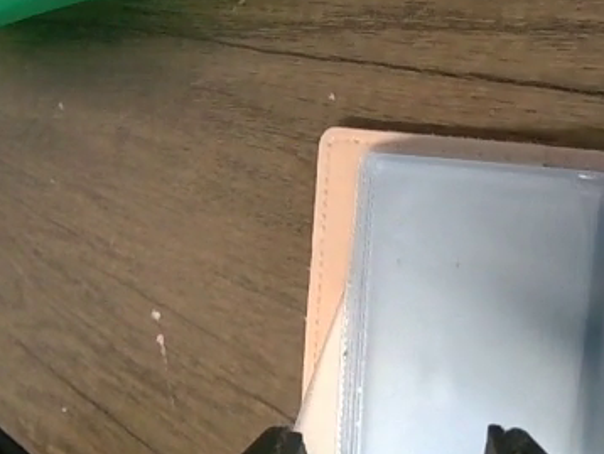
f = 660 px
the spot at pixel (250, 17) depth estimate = 7.3 inches.
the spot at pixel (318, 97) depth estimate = 6.7 inches.
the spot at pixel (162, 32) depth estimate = 8.4 inches.
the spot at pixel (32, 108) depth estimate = 10.9 inches.
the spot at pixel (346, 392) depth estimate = 6.1 inches.
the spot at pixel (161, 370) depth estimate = 8.9 inches.
